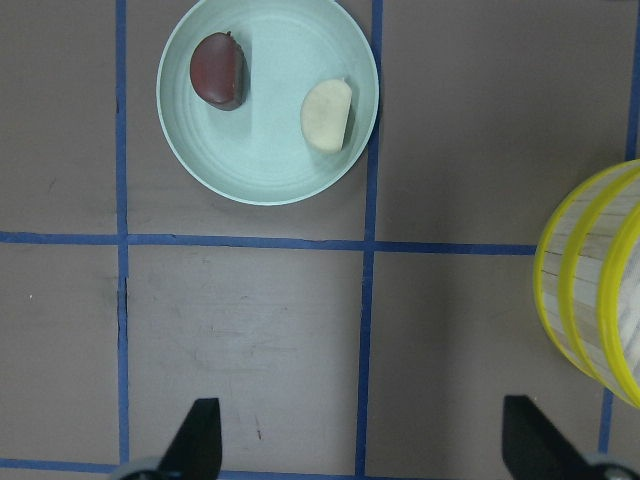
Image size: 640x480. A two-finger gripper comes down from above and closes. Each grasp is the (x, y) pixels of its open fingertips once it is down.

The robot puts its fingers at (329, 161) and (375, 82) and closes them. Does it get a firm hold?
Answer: No

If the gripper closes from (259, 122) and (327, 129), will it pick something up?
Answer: No

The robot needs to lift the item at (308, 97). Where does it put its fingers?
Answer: [[291, 113], [358, 126]]

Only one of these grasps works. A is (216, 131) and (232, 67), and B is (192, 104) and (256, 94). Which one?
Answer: B

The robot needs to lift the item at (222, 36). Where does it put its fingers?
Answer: [[187, 74], [255, 77]]

